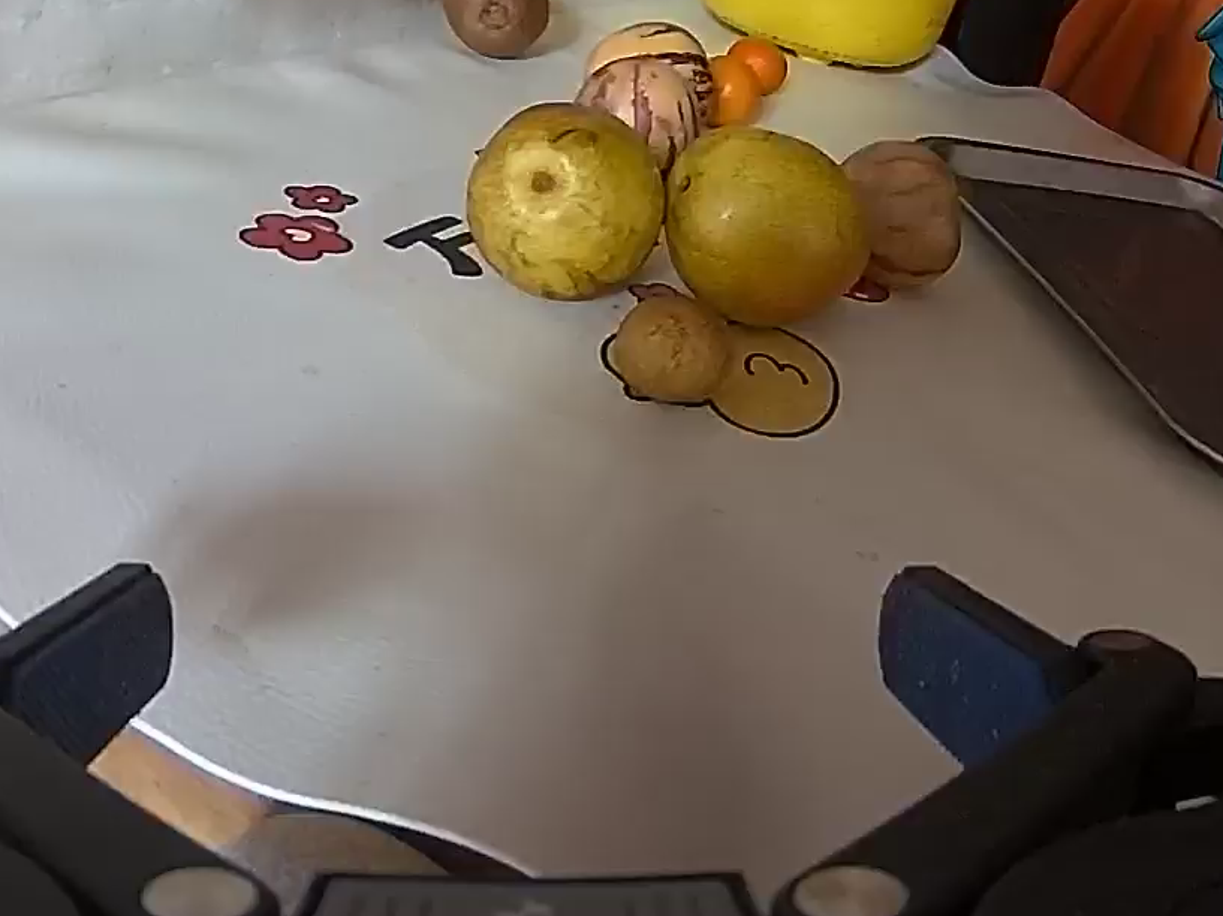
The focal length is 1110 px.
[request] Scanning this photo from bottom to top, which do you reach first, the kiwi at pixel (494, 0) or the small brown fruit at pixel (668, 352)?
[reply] the small brown fruit
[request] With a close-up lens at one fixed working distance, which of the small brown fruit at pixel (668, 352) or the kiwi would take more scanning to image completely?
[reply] the kiwi
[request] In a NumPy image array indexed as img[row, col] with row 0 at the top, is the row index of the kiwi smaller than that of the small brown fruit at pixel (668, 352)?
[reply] yes
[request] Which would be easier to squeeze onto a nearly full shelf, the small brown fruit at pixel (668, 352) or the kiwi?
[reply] the small brown fruit
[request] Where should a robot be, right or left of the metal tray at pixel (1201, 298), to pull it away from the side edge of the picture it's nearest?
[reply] left
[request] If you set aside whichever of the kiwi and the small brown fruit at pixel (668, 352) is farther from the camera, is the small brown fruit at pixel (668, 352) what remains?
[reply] yes
